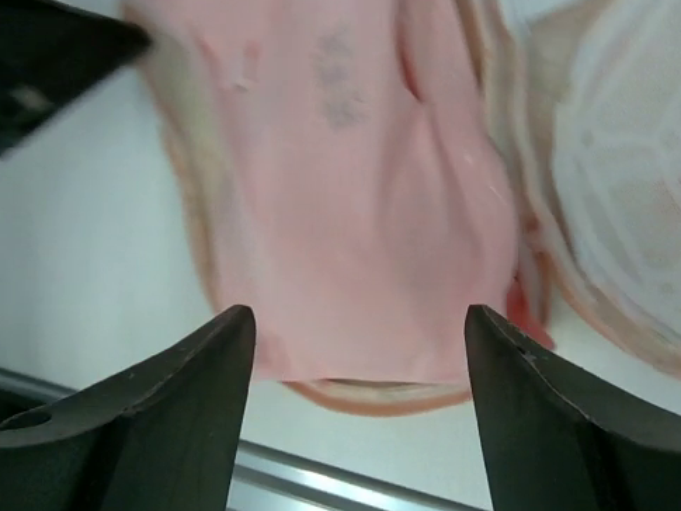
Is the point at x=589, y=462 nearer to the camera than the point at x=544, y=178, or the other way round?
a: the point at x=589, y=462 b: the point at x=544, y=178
a: the point at x=589, y=462
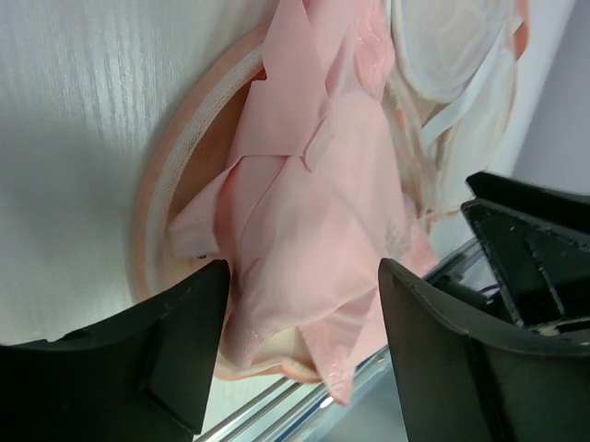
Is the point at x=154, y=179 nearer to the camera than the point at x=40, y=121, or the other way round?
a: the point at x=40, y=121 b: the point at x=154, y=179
a: the point at x=40, y=121
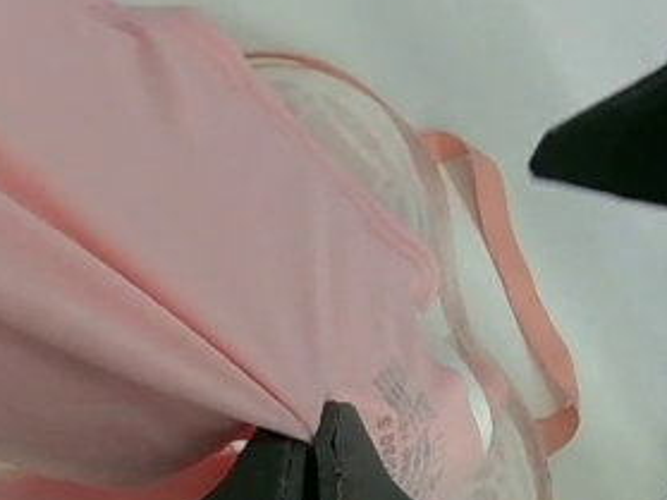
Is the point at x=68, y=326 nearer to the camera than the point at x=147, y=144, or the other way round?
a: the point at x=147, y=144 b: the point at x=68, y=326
b: the point at x=68, y=326
